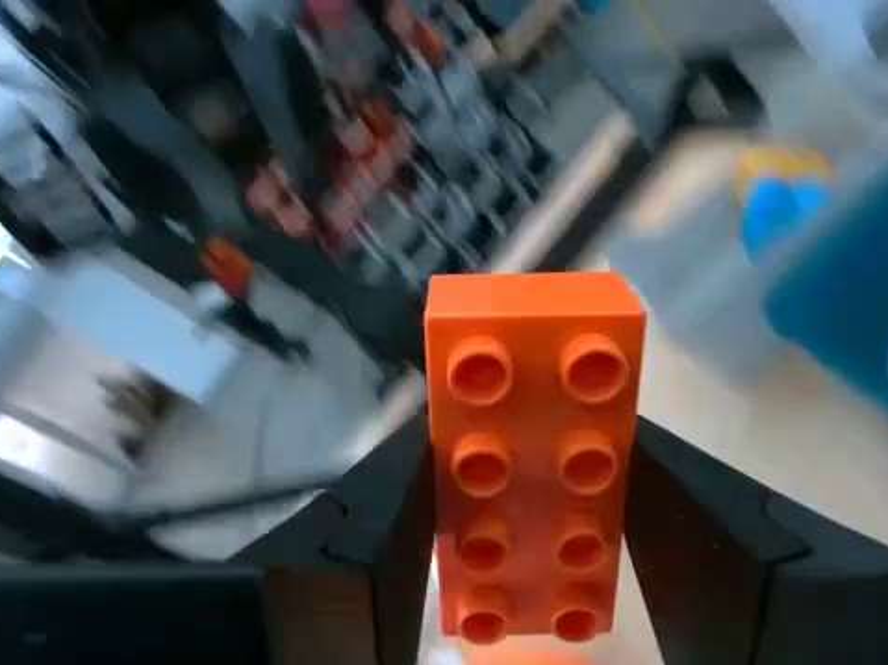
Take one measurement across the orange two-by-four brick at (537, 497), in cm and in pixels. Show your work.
True size: about 6.2 cm
Opposite edges: (533, 275), (540, 633)
Apparent size = sqrt((540 - 533)^2 + (633 - 275)^2) = 358 px
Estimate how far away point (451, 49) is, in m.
2.085
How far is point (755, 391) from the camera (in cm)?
39.2
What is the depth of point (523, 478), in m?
0.093
